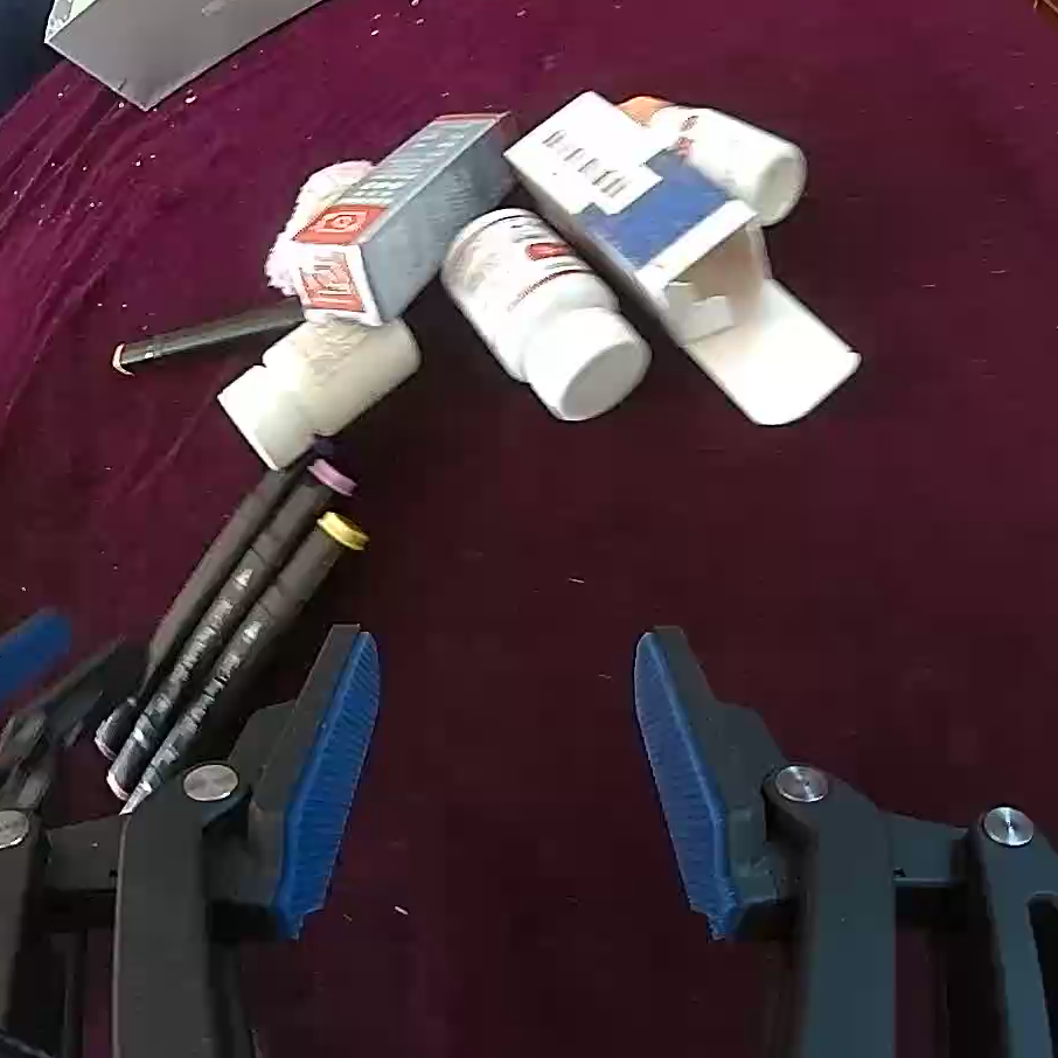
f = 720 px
How wide must the gripper open to fit around the white pill bottle at (541, 308)?
3.6 centimetres
What distance is the white pill bottle at (541, 308) from the camera at?
19.3 centimetres
